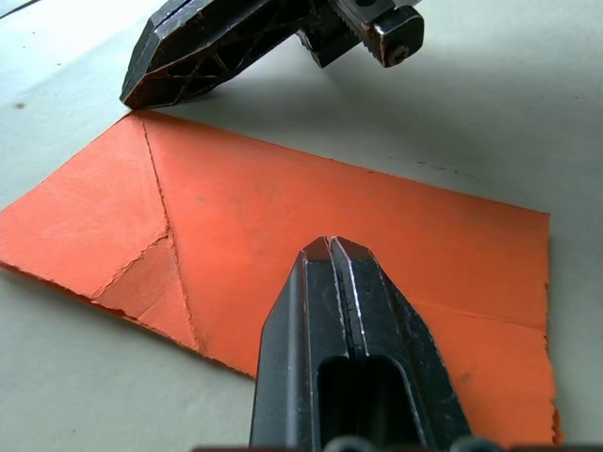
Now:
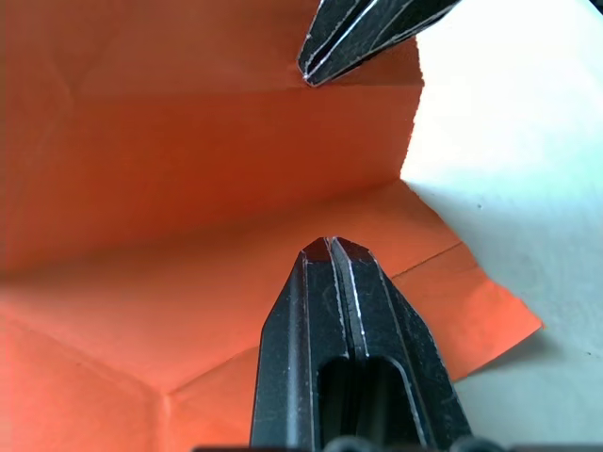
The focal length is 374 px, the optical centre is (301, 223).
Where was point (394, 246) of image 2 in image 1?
[495, 106]
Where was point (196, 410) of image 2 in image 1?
[329, 168]
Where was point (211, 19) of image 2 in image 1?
out of view
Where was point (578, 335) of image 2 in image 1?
out of view
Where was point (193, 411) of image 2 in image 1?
[327, 169]
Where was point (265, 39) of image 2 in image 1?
out of view
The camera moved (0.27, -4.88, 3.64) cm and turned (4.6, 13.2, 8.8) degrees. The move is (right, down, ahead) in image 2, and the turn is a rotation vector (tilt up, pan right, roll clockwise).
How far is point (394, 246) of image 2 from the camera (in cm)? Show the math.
Match in image 1: (495, 106)
Lens distortion: small
Corrected for the turn = (495, 106) rotated by (-4.6, -13.2, -8.8) degrees = (378, 127)
Shift in y = 127 - 246 = -119 px
Pixels from centre = 127 - 223 = -96 px
Depth = (focal length · move down - pixels from centre · move ahead) / shift = (374 · (-4.88) - (-96) · 3.64) / (-119) = (-1825.12 - (-349.44)) / (-119) = -1475.68 / (-119) = 12.4 cm
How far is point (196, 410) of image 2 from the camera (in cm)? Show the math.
Match in image 1: (329, 168)
Lens distortion: small
Corrected for the turn = (329, 168) rotated by (-4.6, -13.2, -8.8) degrees = (236, 201)
Shift in y = 201 - 410 = -209 px
Pixels from centre = 201 - 223 = -22 px
Depth = (focal length · move down - pixels from centre · move ahead) / shift = (374 · (-4.88) - (-22) · 3.64) / (-209) = (-1825.12 - (-80.08)) / (-209) = -1745.04 / (-209) = 8.3 cm
